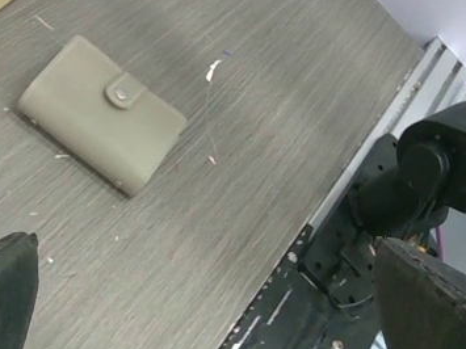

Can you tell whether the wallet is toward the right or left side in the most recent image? left
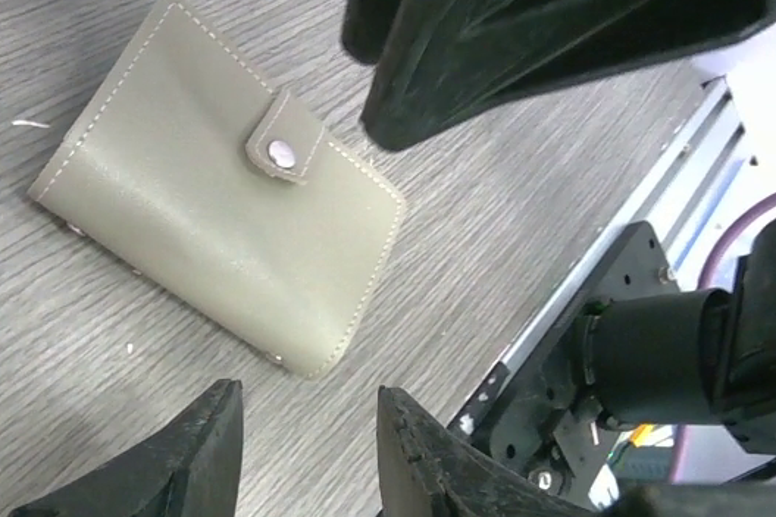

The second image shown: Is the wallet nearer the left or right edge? left
